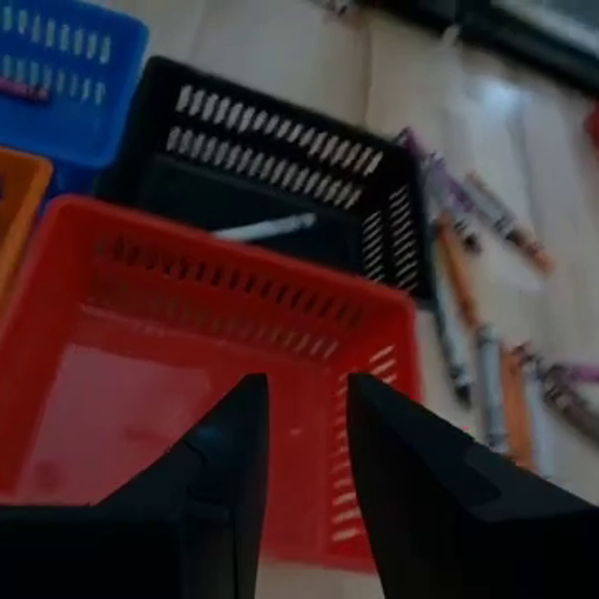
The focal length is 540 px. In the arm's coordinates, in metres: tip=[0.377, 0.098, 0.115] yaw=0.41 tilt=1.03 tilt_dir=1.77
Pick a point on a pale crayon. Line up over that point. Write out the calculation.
Pale crayon: pixel (267, 228)
Where the gripper would land: (174, 533)
Gap right in the image ≈ 0.033 m
Gap up in the image ≈ 0.156 m
Image right, in the arm's axes = (cos(yaw), sin(yaw)) = (cos(0.41), sin(0.41)) = (0.917, 0.399)
Image up, in the arm's axes = (-sin(yaw), cos(yaw)) = (-0.399, 0.917)
Move = gap right × image right + gap up × image up = 0.033 × (0.917, 0.399) + 0.156 × (-0.399, 0.917) = (-0.032, 0.156) m
Target = tip + move = (0.377, 0.098) + (-0.032, 0.156) = (0.345, 0.254) m
Length of the move = √((-0.032)² + 0.156²) = 0.159 m
Lined up before moving (within 0.02 m)? 0.159 ≥ 0.02, so no
